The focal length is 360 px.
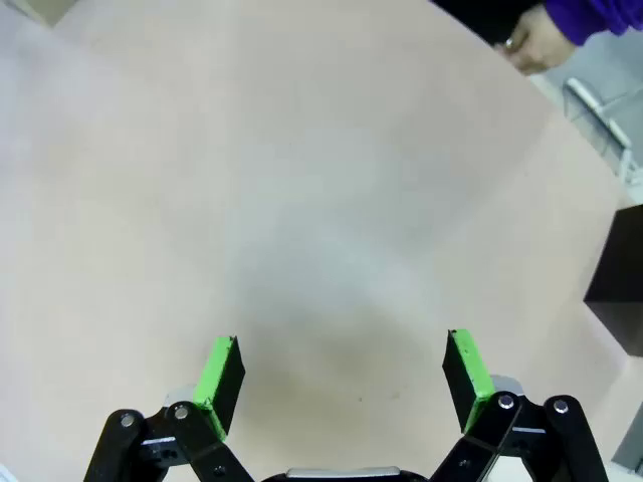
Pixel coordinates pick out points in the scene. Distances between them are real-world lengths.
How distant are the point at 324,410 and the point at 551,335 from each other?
0.668ft

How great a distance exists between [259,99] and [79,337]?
226 millimetres

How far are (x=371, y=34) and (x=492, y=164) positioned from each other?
0.495 feet

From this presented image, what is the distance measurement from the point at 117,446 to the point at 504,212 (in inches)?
11.64

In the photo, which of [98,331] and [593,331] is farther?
[593,331]

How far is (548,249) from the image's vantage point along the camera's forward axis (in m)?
0.276

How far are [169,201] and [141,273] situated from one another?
0.181 feet

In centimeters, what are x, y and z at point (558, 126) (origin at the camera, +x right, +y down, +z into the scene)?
(23.2, -12.0, 29.1)

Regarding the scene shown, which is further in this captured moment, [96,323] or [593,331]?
[593,331]

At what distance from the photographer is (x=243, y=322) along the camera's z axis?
24.3 cm

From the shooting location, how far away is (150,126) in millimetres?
247

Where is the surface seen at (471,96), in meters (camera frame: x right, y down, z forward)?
(0.131, -0.132, 0.281)

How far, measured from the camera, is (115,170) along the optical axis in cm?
24.1

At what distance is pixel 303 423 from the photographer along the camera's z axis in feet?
0.789

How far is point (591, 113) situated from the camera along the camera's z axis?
1.321 m

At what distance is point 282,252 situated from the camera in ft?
0.820

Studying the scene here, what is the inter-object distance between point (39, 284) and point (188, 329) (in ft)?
0.433

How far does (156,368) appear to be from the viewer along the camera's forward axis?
232mm

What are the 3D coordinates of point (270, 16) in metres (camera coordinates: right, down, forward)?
(-0.043, -0.198, 0.267)

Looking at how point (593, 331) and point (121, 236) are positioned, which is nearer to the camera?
point (121, 236)

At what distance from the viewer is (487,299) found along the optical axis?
26.4cm
